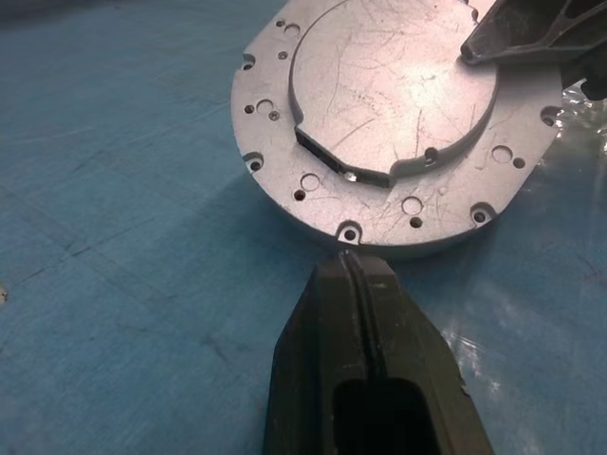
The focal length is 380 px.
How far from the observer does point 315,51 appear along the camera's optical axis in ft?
0.392

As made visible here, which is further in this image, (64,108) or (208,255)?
(64,108)

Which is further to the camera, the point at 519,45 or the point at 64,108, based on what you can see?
the point at 64,108

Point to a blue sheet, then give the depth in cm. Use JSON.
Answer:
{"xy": [115, 238], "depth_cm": 12.6}

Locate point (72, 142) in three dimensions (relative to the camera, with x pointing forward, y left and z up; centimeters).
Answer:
(17.2, 11.0, 4.2)

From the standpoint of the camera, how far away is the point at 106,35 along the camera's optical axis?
0.300 m

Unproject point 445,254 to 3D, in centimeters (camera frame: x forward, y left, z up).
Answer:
(12.4, -4.6, -0.8)

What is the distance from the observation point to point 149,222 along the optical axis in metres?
0.132

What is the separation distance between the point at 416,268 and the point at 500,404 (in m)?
0.045

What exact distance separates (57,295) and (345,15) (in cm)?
12.6

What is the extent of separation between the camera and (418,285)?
11.5 cm

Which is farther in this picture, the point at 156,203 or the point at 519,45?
the point at 156,203

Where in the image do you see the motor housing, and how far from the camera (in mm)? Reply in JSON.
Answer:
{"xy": [379, 105], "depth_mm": 110}

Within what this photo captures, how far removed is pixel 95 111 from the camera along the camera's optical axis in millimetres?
196

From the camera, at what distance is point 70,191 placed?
0.145 m

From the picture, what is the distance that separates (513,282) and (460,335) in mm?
29

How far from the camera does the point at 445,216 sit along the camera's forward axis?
10.4 centimetres

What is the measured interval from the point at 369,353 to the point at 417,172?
0.064m

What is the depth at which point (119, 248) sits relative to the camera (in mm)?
122
